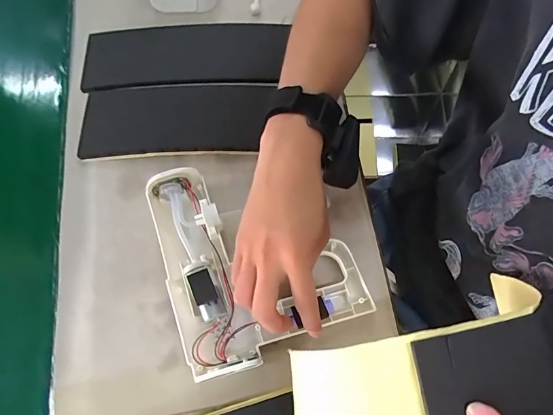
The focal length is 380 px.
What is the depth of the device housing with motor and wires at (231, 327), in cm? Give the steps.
Opposite edges: (190, 167), (244, 371)
Actual size ≈ 21.5 cm
Apparent size = √((244 − 190)² + (371 − 167)²) = 211 px
Depth = focal length × actual size ÷ apparent size = 380 × 21.5 ÷ 211 = 38.7 cm
